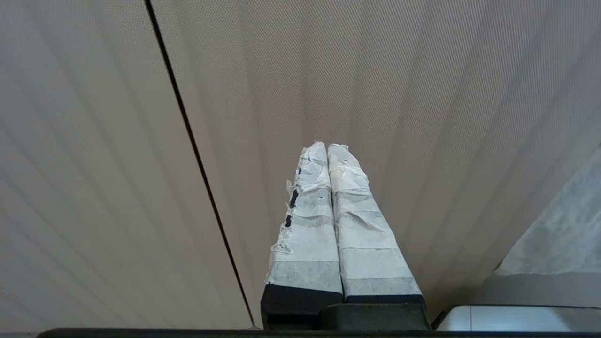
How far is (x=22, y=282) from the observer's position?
0.50 m

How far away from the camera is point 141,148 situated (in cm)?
29.8

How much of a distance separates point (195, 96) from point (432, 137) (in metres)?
0.22

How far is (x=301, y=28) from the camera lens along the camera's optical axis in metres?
0.22

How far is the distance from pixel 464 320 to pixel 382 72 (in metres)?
0.45

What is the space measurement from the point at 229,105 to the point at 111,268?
0.37 metres

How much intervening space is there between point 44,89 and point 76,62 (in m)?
0.05

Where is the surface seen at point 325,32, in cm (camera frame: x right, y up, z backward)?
(1.7, 10.2, -22.3)

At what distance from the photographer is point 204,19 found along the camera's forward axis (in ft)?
0.70

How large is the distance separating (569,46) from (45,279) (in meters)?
0.73

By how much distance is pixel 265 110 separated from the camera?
26.8cm

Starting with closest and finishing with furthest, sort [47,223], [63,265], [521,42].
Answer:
1. [521,42]
2. [47,223]
3. [63,265]

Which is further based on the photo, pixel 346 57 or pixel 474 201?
pixel 474 201

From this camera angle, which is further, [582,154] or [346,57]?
[582,154]

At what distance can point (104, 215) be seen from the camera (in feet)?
1.22

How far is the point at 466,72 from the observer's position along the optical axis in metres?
0.25

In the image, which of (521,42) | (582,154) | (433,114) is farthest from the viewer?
(582,154)

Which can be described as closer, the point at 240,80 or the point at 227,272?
the point at 240,80

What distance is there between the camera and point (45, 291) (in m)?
0.53

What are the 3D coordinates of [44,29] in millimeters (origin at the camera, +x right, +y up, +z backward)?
(-184, 102, -217)

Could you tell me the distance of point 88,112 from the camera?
0.882 feet

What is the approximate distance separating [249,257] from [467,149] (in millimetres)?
314

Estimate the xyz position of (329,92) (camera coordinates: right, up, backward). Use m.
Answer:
(0.024, 0.067, -0.257)
